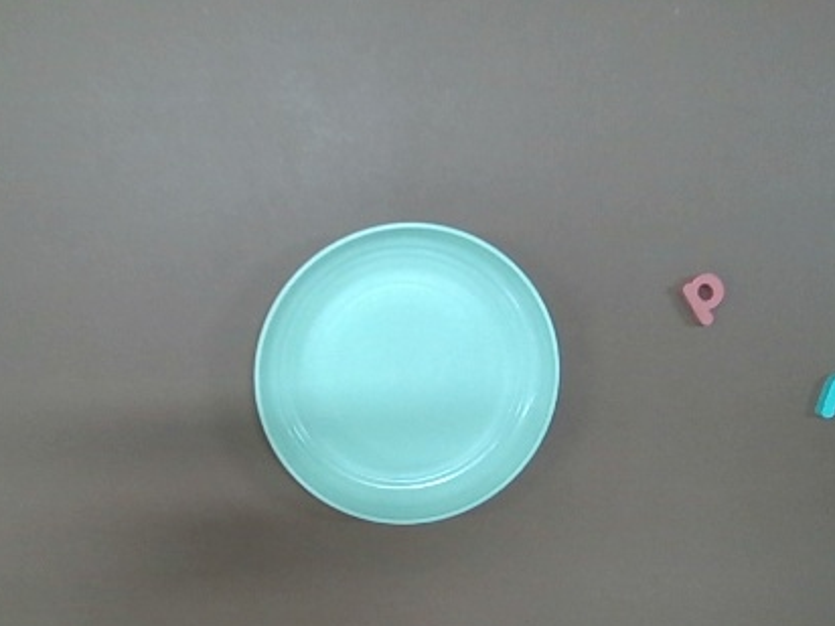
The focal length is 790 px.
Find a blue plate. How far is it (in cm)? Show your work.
Position in the image: (406, 355)
Opposite edges: (256, 373), (558, 373)
Size in the image = 558 − 256 = 302 px
Actual size ≈ 19.6 cm
Distance from the camera = focal length × actual size / size in the image = 790 × 19.6 / 302 = 51.3 cm
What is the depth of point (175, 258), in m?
0.519
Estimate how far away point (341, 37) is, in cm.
50.0
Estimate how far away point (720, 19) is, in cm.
50.3
